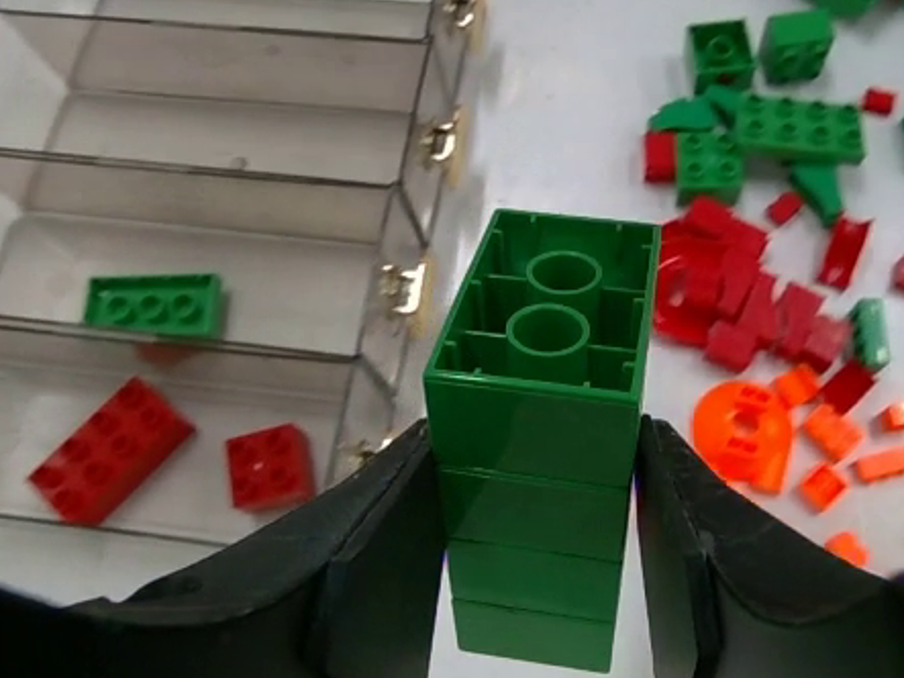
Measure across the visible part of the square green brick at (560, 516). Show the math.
Real size ≈ 3.0 cm
Endpoints: (444, 504), (624, 524)
Size in the image = √((624 - 444)² + (524 - 504)²) = 181 px
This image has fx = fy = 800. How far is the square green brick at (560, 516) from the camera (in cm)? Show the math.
Distance = focal length × real size / size in the image = 800 × 3.0 / 181 = 13.3 cm
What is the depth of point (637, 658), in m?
0.34
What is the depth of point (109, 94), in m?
0.45
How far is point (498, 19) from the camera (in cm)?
45.3
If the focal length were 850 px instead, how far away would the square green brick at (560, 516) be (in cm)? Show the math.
Distance = focal length × real size / size in the image = 850 × 3.0 / 181 = 14.1 cm
